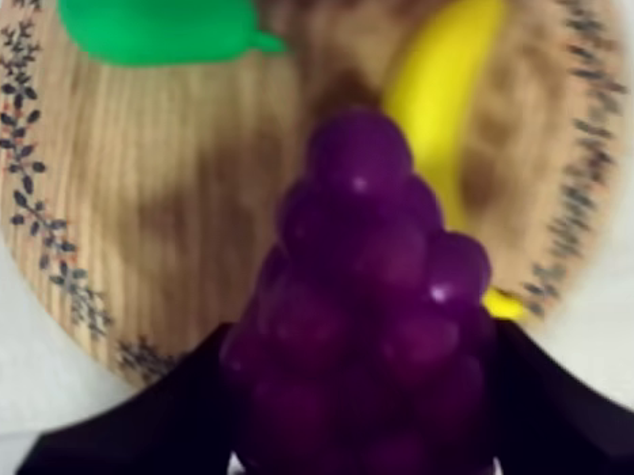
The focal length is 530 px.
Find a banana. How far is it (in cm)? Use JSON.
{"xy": [429, 91], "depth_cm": 19.4}
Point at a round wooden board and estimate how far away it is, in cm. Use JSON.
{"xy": [144, 156], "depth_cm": 20.6}
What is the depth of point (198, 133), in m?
0.209
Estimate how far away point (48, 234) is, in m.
0.201
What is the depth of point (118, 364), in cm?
21.5
